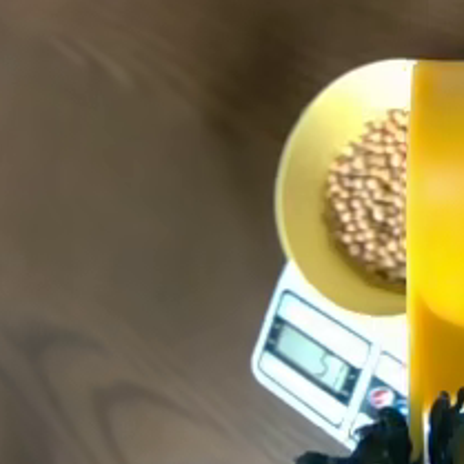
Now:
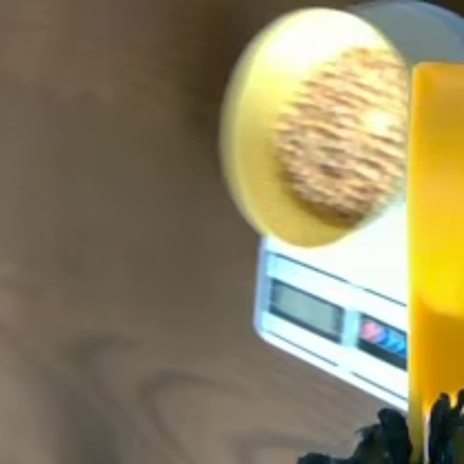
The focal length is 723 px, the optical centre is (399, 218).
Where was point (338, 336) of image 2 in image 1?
[346, 397]
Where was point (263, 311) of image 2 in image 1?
[261, 349]
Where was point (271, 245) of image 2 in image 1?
[292, 284]
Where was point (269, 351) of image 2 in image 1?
[259, 393]
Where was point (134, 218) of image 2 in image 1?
[124, 212]
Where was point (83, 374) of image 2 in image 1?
[27, 365]
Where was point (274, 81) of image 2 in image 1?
[340, 116]
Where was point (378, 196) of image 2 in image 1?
hidden
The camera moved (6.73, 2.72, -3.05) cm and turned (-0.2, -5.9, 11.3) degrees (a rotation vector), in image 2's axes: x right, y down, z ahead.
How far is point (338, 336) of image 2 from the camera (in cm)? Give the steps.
Match in image 1: (346, 397)
Lens distortion: small
With the camera's turn undone = (346, 397) rotated by (0.2, 5.9, -11.3) degrees = (456, 394)
Disparity in x = 456 - 338 = 118 px
Pixels from centre = 456 - 399 = 57 px
Depth = (focal length * move right - pixels from centre * move ahead) / disparity = (723 * 6.73 - 57 * (-3.05)) / 118 = (4865.79 - (-173.85)) / 118 = 5039.64 / 118 = 42.7 cm
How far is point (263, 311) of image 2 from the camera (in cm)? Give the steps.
Match in image 1: (261, 349)
Lens distortion: small
With the camera's turn undone = (261, 349) rotated by (0.2, 5.9, -11.3) degrees = (364, 362)
Disparity in x = 364 - 263 = 101 px
Pixels from centre = 364 - 399 = -35 px
Depth = (focal length * move right - pixels from centre * move ahead) / disparity = (723 * 6.73 - (-35) * (-3.05)) / 101 = (4865.79 - 106.75) / 101 = 4759.04 / 101 = 47.1 cm
